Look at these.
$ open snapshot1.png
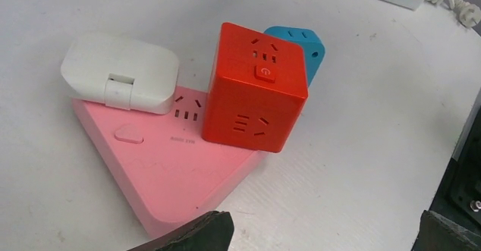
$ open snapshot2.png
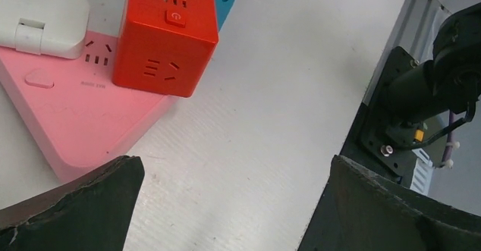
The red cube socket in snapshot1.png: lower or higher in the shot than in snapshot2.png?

Lower.

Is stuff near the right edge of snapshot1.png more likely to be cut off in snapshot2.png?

No.

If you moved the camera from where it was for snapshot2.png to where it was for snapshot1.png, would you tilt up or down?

Up.

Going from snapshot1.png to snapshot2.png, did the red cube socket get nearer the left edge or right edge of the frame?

Left edge.

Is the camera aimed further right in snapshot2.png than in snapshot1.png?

Yes.

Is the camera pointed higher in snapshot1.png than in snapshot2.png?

Yes.

